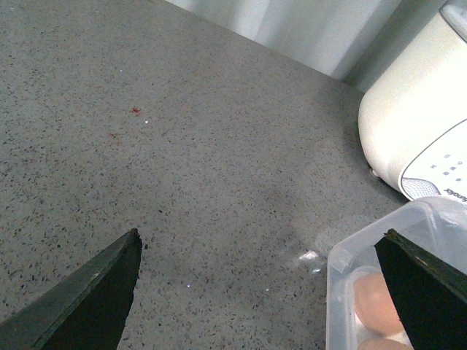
The white kitchen appliance @ (412,117) would end up on which side, right or left, if the picture were turned through 360°? Format: JSON Answer: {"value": "right"}
Hit the box @ (441,216) sideways toward the nearest side edge of the frame. Which way is that, left or right? Format: JSON Answer: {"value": "right"}
